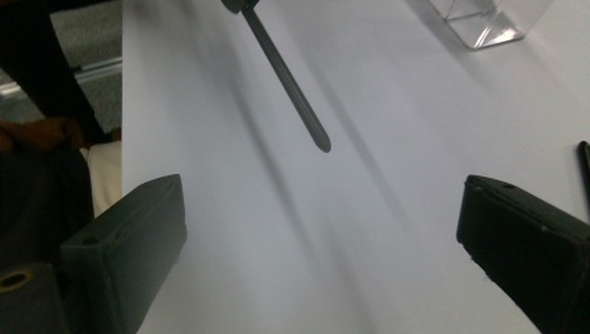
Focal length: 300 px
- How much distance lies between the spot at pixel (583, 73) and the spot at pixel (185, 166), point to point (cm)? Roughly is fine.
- Roughly 33 cm.
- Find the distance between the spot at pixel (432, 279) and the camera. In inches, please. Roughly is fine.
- Its depth is about 7 in.
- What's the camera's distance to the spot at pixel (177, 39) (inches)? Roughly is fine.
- Close to 11 in.
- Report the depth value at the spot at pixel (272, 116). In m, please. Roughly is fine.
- Somewhere near 0.24 m.
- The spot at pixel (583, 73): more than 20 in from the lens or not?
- no
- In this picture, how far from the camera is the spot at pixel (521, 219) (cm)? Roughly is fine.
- About 7 cm from the camera.
